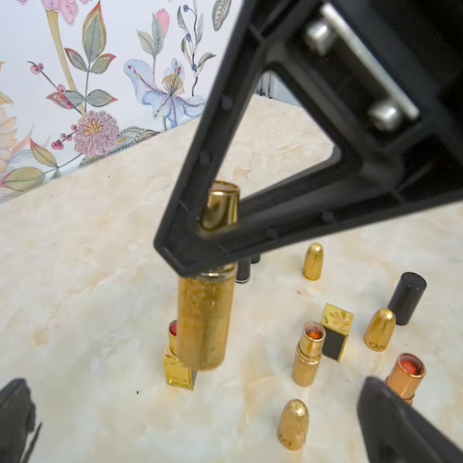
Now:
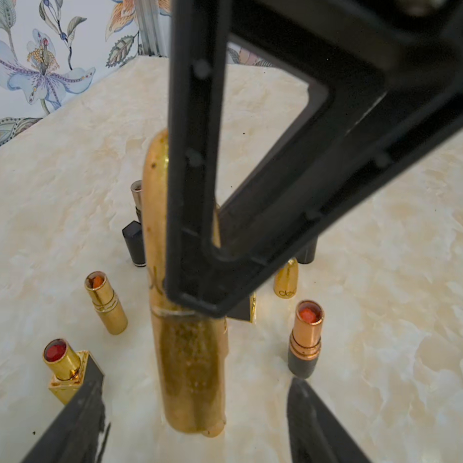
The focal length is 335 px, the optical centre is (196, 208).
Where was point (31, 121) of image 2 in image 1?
[151, 133]
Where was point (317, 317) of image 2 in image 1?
[417, 372]
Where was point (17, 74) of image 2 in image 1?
[151, 92]
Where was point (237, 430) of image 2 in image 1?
[316, 452]
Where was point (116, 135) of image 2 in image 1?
[226, 162]
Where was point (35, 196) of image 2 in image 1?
[151, 198]
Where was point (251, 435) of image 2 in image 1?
[328, 461]
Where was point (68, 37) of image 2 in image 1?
[198, 68]
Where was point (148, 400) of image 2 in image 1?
[236, 399]
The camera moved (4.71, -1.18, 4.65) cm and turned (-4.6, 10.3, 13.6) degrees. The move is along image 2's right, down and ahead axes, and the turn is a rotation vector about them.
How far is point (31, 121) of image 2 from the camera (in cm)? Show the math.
Match in image 1: (151, 133)
Lens distortion: small, but non-square pixels can throw off triangulation
Estimated depth ≈ 61.7 cm
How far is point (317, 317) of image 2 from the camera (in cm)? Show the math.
Match in image 1: (417, 372)
Lens distortion: small, but non-square pixels can throw off triangulation
Estimated depth ≈ 20.2 cm
